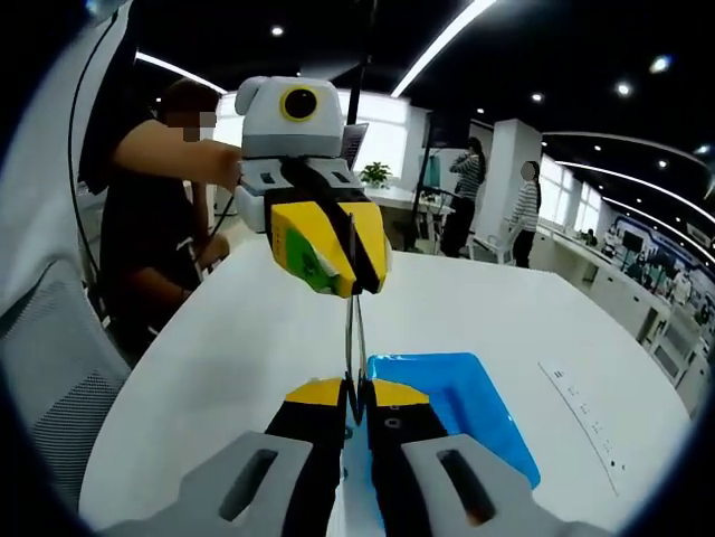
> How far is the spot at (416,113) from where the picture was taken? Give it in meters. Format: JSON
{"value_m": 3.530}
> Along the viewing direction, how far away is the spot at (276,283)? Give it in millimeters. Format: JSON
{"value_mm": 410}
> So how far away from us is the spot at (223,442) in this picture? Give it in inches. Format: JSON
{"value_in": 5.6}
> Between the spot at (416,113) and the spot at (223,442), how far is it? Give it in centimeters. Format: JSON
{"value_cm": 472.8}
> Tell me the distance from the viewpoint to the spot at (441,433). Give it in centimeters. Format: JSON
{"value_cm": 6.1}
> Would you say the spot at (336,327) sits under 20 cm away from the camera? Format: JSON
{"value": false}
